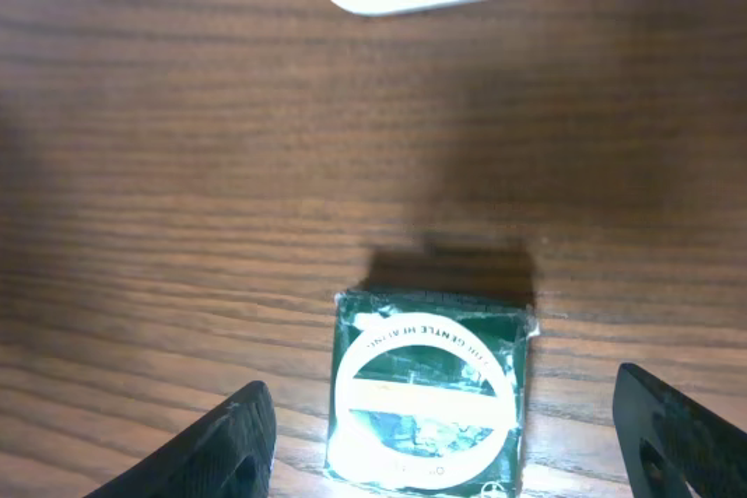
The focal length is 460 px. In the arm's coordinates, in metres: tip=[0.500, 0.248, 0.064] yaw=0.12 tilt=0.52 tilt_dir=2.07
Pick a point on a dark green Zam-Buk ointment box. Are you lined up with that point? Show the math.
Dark green Zam-Buk ointment box: pixel (428, 378)
Going straight down, the gripper lands at: (456, 380)
Error right in the picture ~ -0.008 m
Error up in the picture ~ 0.000 m
Picture right, in the arm's axes = (cos(yaw), sin(yaw)) = (cos(0.12), sin(0.12)) = (0.993, 0.120)
Picture up, in the arm's axes = (-sin(yaw), cos(yaw)) = (-0.120, 0.993)
Move = error right * picture right + error up * picture up = -0.008 * (0.993, 0.120) + 0.000 * (-0.120, 0.993) = (-0.008, -0.001) m
Goal = tip + move = (0.500, 0.248) + (-0.008, -0.001) = (0.492, 0.247) m
Distance to move = sqrt((-0.008)**2 + (-0.001)**2) = 0.008 m
Lined up (within 0.02 m)? 0.008 < 0.02, so yes
